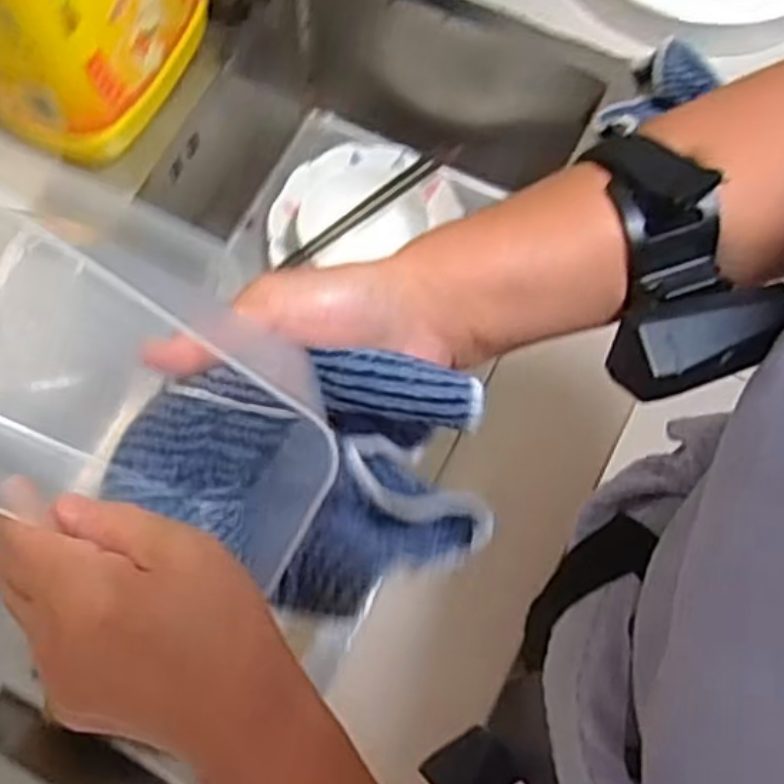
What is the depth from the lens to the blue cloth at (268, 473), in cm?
33.2
